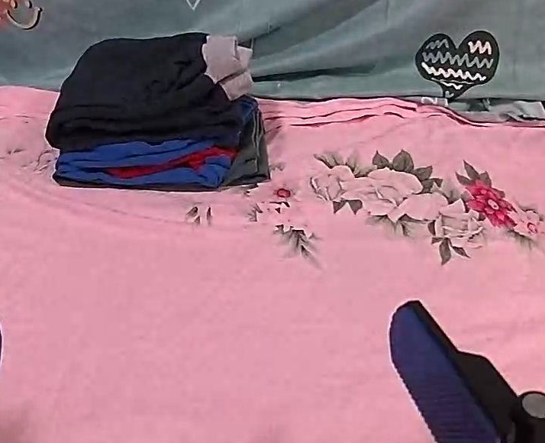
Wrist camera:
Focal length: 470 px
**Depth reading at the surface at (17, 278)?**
The surface at (17, 278) sits about 40.1 centimetres away.

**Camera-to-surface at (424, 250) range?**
Maybe 45.3 centimetres.

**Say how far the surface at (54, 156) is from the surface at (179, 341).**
33.7 centimetres

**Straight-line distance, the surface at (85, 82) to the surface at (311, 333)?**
Close to 36.8 centimetres.

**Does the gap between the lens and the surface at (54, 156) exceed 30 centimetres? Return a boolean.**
True

